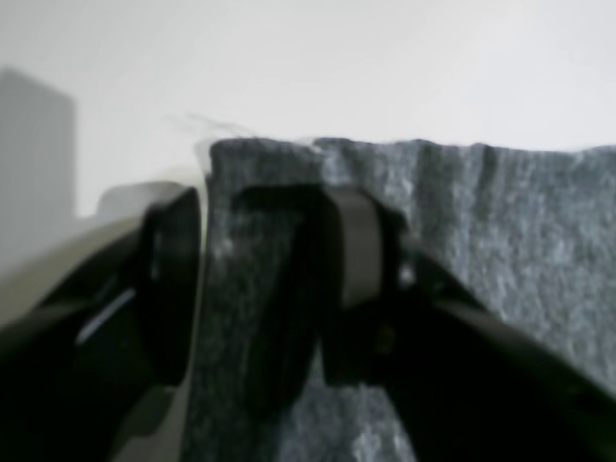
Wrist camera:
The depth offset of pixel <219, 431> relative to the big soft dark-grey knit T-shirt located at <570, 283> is -29 mm.
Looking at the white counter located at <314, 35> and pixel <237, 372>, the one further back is the white counter located at <314, 35>.
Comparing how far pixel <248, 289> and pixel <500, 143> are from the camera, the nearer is pixel <248, 289>.
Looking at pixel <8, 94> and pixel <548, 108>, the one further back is pixel <548, 108>.
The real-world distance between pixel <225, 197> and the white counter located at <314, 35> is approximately 50 mm.
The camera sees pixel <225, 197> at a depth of 103 mm.
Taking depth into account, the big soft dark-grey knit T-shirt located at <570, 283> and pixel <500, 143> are 40 mm apart.
